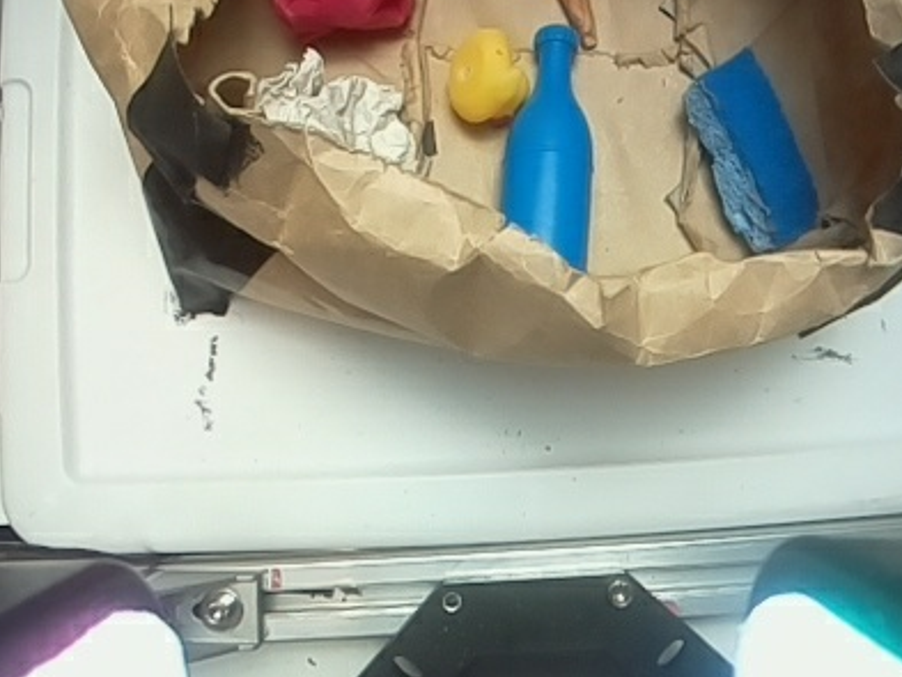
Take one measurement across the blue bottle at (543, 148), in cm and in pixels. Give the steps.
True size ≈ 3.0 cm
Opposite edges: (508, 148), (591, 148)
Size in pixels = 591 - 508 = 83 px
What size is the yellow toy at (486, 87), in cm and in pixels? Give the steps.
True size ≈ 3.1 cm
Opposite edges: (464, 43), (503, 118)
Size in pixels = √((503 - 464)² + (118 - 43)²) = 85 px
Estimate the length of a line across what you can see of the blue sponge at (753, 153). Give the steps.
True size ≈ 3.0 cm
Opposite edges: (712, 170), (793, 137)
Size in pixels = √((793 - 712)² + (170 - 137)²) = 87 px
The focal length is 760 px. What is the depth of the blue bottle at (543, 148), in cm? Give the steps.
Distance from the camera = focal length · true size / size in pixels = 760 · 3.0 / 83 = 27.5 cm
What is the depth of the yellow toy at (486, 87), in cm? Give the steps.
Distance from the camera = focal length · true size / size in pixels = 760 · 3.1 / 85 = 27.7 cm
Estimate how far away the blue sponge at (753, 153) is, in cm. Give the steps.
Distance from the camera = focal length · true size / size in pixels = 760 · 3.0 / 87 = 26.2 cm
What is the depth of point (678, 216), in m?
0.294
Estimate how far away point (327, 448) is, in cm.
28.8
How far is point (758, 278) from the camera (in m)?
0.191
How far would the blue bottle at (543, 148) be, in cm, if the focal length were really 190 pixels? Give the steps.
Distance from the camera = focal length · true size / size in pixels = 190 · 3.0 / 83 = 6.9 cm
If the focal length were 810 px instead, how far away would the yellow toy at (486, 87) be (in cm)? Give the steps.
Distance from the camera = focal length · true size / size in pixels = 810 · 3.1 / 85 = 29.5 cm
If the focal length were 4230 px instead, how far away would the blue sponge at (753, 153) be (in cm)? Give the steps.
Distance from the camera = focal length · true size / size in pixels = 4230 · 3.0 / 87 = 145.9 cm
